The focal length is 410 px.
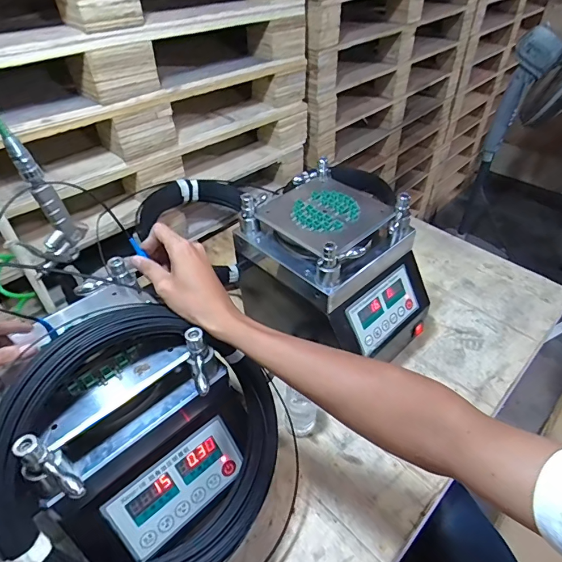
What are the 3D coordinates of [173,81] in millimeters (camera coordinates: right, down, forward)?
(-239, -447, 943)

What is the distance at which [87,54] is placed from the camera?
781mm

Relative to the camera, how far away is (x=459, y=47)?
1.642 m

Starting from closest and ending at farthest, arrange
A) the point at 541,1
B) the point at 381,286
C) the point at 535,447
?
the point at 535,447, the point at 381,286, the point at 541,1

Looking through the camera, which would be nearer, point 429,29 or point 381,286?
point 381,286

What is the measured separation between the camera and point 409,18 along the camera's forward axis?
134.6cm

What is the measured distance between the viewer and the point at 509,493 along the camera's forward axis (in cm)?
28.6

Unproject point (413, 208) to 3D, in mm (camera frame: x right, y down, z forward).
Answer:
(740, -399, 2254)

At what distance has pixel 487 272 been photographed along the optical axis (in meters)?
0.940

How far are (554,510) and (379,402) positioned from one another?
0.502 feet

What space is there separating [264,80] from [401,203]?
689 mm

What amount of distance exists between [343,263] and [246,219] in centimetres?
18.1

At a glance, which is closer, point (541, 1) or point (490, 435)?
point (490, 435)

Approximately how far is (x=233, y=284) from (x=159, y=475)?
45.7cm

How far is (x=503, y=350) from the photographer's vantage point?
0.775 meters

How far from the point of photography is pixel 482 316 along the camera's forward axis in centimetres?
84.3

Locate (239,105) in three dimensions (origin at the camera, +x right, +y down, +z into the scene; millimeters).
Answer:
(-115, -493, 1173)

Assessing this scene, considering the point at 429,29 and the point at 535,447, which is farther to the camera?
the point at 429,29

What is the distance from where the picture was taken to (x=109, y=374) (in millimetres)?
441

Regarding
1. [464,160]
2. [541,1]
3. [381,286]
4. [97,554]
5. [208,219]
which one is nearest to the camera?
[97,554]

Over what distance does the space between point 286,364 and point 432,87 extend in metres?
1.741

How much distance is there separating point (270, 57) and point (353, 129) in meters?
0.628

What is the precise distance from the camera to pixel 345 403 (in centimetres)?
39.2
